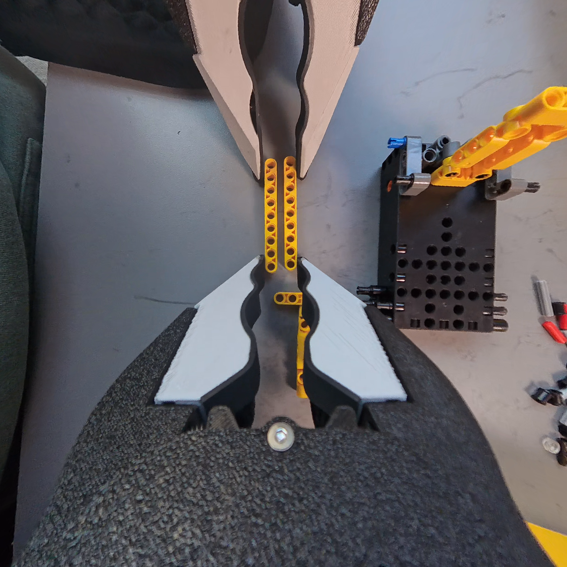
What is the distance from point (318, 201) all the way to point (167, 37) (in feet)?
0.420

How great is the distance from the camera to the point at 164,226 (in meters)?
0.154

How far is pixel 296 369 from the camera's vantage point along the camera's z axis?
15.4cm

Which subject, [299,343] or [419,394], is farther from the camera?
[299,343]

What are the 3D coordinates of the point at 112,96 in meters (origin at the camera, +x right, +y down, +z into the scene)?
(-0.112, -0.123, 0.156)

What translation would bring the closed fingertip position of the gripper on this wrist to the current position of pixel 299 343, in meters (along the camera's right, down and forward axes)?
(0.010, 0.051, -0.005)

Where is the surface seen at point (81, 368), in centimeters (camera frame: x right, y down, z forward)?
(-12.8, 5.4, 15.0)

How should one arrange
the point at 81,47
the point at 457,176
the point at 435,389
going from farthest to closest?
1. the point at 81,47
2. the point at 457,176
3. the point at 435,389

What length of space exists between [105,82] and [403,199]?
20.3 centimetres

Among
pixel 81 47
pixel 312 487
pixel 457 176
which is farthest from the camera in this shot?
pixel 81 47

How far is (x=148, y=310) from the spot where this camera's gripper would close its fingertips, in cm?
9.3

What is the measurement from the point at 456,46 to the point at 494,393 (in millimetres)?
233

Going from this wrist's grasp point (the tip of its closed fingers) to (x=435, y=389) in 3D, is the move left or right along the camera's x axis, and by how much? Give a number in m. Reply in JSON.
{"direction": "right", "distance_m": 0.042}

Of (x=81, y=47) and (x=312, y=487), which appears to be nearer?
(x=312, y=487)

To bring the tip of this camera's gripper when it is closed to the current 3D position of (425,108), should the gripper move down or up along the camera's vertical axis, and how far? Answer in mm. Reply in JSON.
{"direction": "up", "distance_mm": 103}

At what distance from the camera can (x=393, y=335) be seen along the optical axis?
0.270ft

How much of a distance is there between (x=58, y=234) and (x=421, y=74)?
26.1 cm

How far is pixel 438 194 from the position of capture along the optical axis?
0.437ft

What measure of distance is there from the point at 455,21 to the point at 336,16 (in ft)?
0.449

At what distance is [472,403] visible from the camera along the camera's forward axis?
15.4 cm

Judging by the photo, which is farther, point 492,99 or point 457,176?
point 492,99

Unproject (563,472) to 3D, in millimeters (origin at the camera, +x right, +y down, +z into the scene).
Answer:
(181, 122, 154)

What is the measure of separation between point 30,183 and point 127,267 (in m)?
0.083

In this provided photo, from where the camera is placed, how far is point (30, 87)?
0.532 ft

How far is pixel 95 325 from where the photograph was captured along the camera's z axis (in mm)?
152

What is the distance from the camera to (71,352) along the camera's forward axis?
0.494 ft

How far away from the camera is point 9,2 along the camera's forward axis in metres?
0.137
